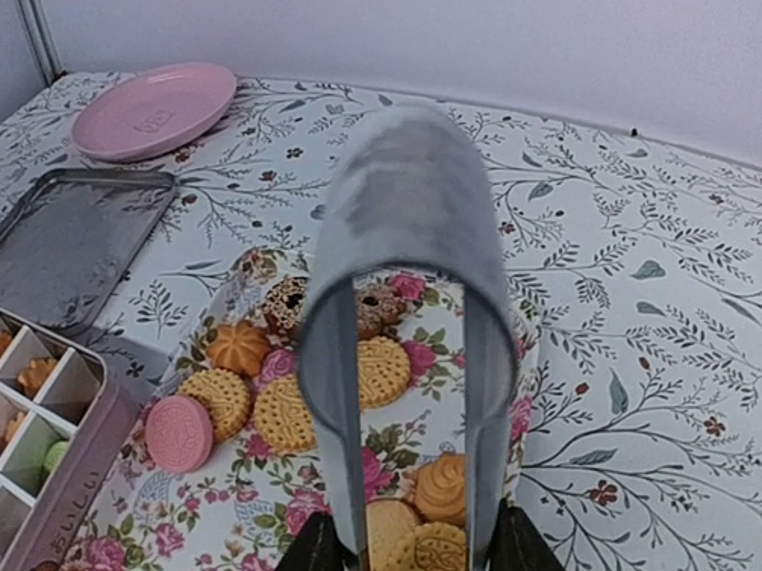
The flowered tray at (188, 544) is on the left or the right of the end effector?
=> For alignment with the flowered tray at (188, 544), the direction of travel is left.
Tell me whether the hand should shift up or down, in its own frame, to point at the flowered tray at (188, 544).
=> For pointing at the flowered tray at (188, 544), the required vertical shift in gripper coordinates is down.
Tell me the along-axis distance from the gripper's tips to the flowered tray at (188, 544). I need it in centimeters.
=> Along the tool axis, the flowered tray at (188, 544) sits beyond the tool tip by 8.2 centimeters.
